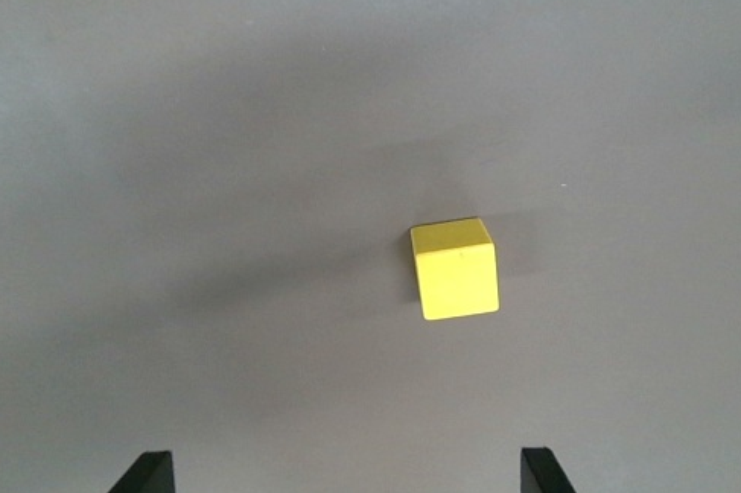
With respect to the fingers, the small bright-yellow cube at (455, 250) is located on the right.
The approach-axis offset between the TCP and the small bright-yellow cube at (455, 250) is 211 mm.
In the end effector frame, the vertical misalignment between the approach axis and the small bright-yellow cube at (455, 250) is 33 mm up.
